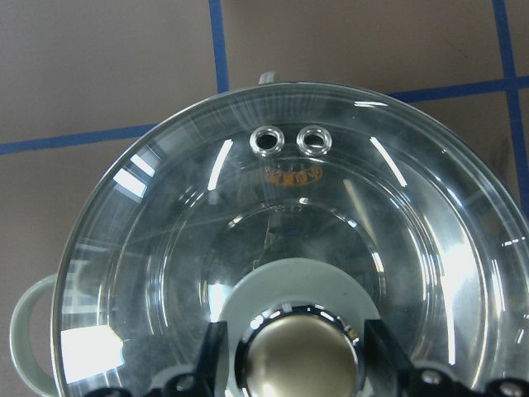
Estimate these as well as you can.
Query: sideways + vertical offset from gripper axis to the lid
Result: 1.5 centimetres right, then 8.1 centimetres up
Query: In the approach direction, what's the distance between the fingertips and the lid?
Result: around 5.5 centimetres
